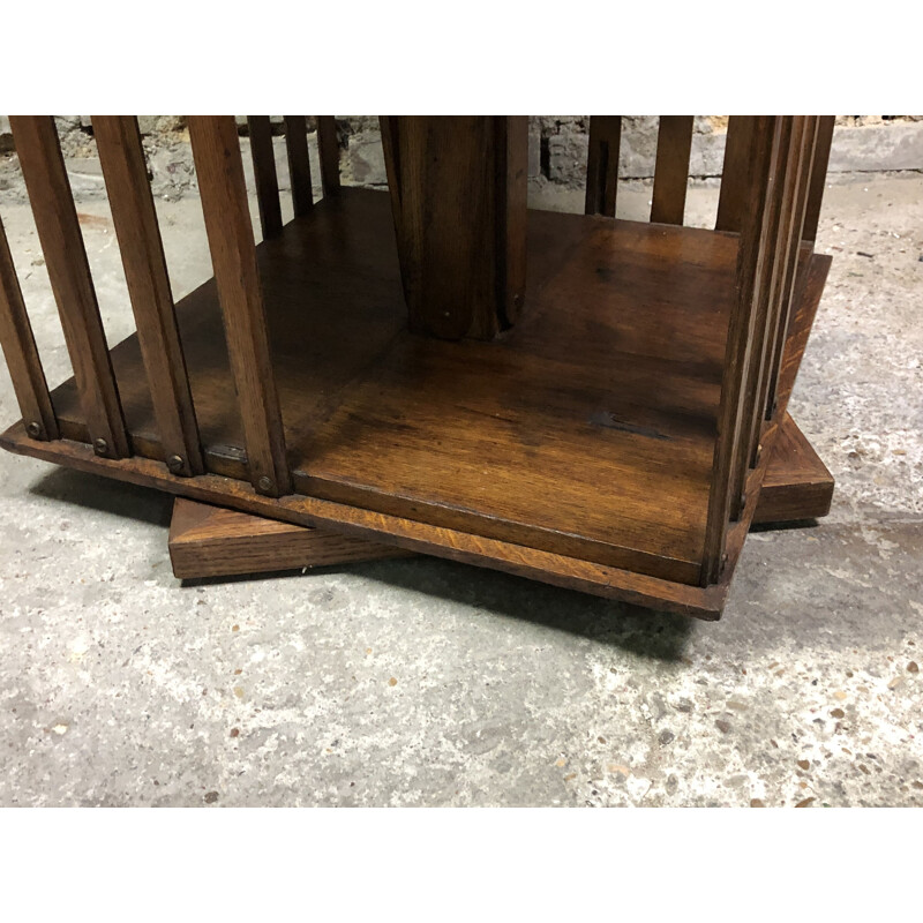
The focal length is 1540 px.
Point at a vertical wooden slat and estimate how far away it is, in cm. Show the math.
Position in the image: (737, 344)
Endpoints: (710, 583), (765, 115)
Size in the image = √((765 - 710)² + (583 - 115)²) = 471 px
Physical size ≈ 28.0 cm
Depth = focal length × physical size / size in the image = 1540 × 28.0 / 471 = 91.5 cm
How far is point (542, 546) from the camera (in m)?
1.047
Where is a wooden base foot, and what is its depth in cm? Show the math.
Position in the image: (327, 548)
Endpoints: (170, 553), (830, 479)
Size in the image = √((830 - 170)² + (553 - 479)²) = 664 px
Physical size ≈ 48.2 cm
Depth = focal length × physical size / size in the image = 1540 × 48.2 / 664 = 111.8 cm
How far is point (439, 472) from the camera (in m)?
1.101
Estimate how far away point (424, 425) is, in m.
1.157
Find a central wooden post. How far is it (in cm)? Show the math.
Position in the image: (459, 219)
Endpoints: (452, 115), (468, 335)
Size in the image = √((468 - 452)² + (335 - 115)²) = 221 px
Physical size ≈ 17.6 cm
Depth = focal length × physical size / size in the image = 1540 × 17.6 / 221 = 122.6 cm
